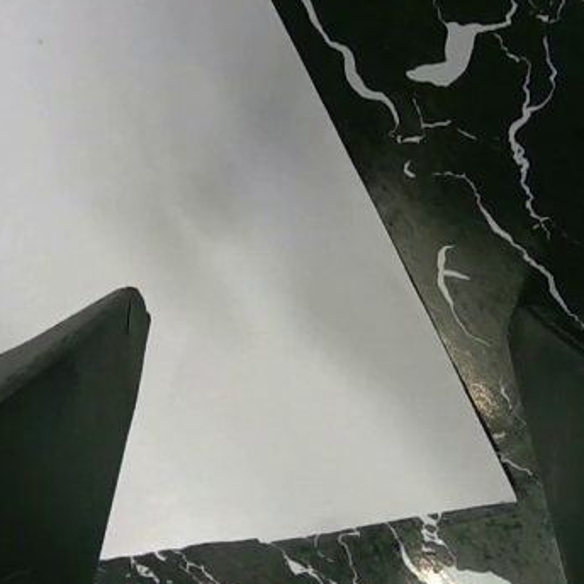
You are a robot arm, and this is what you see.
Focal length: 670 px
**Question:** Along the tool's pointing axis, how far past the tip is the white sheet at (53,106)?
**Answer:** 4.9 centimetres

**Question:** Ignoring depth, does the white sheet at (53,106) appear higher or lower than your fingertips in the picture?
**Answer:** Higher

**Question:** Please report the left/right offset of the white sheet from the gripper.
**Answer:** Left by 6.7 centimetres

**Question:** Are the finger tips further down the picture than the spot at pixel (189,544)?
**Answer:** No

